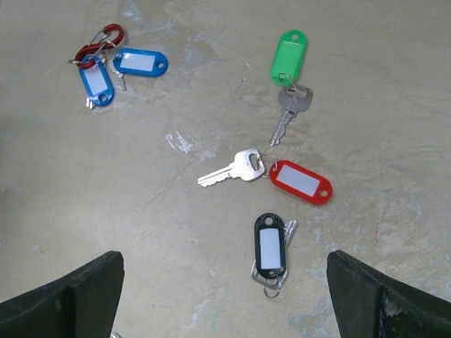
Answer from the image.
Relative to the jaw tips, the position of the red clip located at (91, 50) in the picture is higher.
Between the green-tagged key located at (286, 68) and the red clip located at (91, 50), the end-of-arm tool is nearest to the green-tagged key.
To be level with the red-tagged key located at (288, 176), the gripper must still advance 0.11 m.
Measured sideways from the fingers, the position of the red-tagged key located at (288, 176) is 0.05 m to the right.
